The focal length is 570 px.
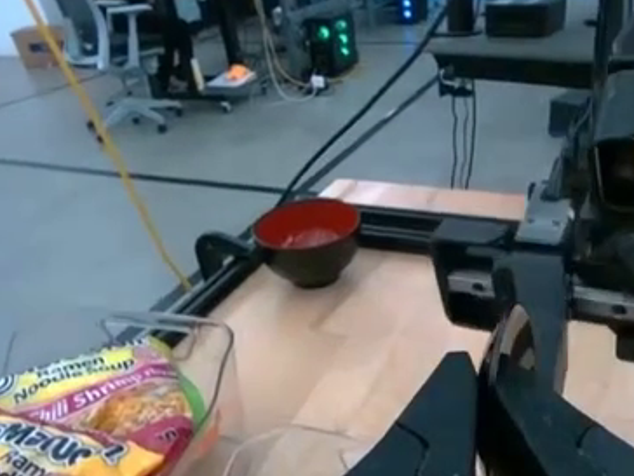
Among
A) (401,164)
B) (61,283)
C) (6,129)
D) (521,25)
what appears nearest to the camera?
(521,25)

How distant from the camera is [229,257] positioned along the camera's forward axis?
66.7cm

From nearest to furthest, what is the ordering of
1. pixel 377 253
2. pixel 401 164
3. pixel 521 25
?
pixel 377 253 < pixel 521 25 < pixel 401 164

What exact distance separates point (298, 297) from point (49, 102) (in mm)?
5149

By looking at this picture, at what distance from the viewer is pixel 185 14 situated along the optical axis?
4.244 metres

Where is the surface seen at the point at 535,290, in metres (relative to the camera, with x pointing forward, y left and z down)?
(0.205, -0.084, 0.020)

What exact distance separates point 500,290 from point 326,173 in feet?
9.545

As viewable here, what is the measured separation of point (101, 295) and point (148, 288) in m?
0.184

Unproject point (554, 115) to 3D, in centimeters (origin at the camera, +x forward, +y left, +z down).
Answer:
(312.0, -137.5, -71.2)

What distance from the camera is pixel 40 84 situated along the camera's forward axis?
18.370 ft

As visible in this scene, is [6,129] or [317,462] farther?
[6,129]

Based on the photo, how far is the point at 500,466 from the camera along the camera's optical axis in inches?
3.07

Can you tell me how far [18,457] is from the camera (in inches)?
11.85

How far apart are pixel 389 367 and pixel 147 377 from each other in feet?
0.665

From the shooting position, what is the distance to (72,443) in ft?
1.020

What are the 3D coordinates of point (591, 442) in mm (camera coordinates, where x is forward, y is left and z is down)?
(62, -33, 25)

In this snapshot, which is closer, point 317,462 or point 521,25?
point 317,462

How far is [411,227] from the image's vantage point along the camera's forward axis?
2.178 feet

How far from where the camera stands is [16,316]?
2.343 metres

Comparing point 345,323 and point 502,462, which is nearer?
point 502,462

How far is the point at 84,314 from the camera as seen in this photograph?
1.469ft

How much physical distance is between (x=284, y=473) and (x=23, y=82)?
6.036 metres

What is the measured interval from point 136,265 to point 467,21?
1921mm
